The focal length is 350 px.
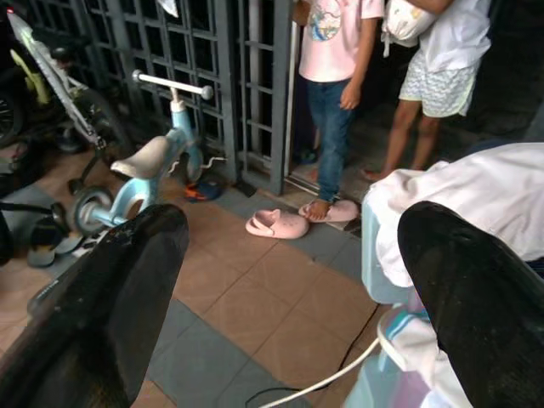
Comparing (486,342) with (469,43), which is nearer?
(486,342)

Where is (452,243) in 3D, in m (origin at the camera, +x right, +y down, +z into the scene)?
(0.039, 0.009, 0.078)

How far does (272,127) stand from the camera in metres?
1.275

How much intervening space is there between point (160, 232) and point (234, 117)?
130.9cm

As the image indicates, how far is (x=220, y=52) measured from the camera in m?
1.198

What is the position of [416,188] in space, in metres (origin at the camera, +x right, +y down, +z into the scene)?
(0.141, -0.016, 0.352)

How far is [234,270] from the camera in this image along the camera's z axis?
1.187 meters

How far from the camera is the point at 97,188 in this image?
4.054 feet

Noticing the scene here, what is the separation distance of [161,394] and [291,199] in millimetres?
829

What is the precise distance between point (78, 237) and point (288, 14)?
102.5cm

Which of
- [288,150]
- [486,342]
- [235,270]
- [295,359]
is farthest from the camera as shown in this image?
[288,150]

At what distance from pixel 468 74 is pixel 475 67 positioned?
27 millimetres

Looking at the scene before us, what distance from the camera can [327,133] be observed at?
1282mm

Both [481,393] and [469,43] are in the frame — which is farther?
[469,43]

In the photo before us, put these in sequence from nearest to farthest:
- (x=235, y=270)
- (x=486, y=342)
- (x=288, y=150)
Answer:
1. (x=486, y=342)
2. (x=235, y=270)
3. (x=288, y=150)

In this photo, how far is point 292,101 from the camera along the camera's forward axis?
1.346 m

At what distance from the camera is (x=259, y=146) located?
143.4 cm

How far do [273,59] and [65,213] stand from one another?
3.000 ft

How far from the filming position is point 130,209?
1.272m

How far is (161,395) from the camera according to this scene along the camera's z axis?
0.897m

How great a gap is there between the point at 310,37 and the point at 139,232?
1.235 m

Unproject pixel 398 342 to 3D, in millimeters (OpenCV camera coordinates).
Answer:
(102, 116, 292)
